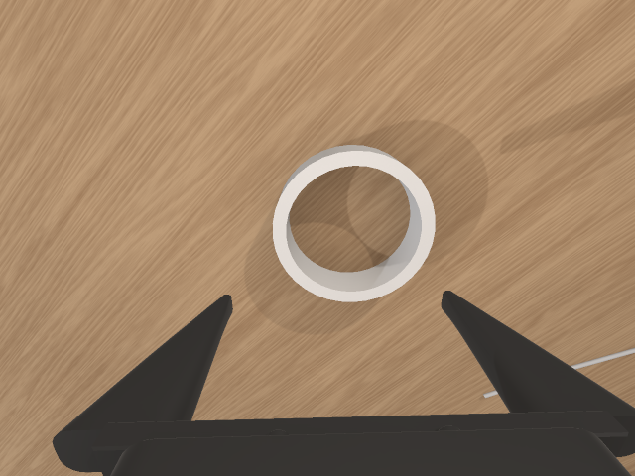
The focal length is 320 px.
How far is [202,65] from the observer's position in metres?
0.171

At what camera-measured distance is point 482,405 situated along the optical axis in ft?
0.879

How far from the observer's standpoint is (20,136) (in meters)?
0.185

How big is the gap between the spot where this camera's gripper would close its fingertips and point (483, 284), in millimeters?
144

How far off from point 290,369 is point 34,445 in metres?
0.245

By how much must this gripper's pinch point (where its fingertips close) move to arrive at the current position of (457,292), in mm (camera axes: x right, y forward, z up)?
(90, 100, -13)

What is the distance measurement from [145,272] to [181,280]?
24 mm

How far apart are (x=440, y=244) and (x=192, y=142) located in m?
0.164

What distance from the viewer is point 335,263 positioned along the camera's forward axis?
21.7cm

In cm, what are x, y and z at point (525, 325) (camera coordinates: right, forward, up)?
(15.2, 23.7, -6.4)

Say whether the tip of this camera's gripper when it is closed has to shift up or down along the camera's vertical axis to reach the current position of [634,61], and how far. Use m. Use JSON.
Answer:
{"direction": "up", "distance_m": 0.117}

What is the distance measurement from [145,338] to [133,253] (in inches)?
2.77

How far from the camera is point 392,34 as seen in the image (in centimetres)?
16.6

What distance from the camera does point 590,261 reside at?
0.216 metres

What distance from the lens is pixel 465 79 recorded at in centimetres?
17.4

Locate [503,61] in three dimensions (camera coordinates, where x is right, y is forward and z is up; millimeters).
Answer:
(98, 171, 93)

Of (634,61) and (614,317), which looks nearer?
(634,61)

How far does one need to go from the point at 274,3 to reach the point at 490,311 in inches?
9.21

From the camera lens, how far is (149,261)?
0.708ft

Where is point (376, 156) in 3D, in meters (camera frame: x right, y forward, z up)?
(0.030, 0.166, 0.042)

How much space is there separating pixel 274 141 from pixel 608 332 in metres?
0.276

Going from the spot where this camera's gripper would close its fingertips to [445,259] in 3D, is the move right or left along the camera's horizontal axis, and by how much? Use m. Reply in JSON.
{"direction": "right", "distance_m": 0.078}

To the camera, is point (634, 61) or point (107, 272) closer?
point (634, 61)

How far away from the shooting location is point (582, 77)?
0.174 metres
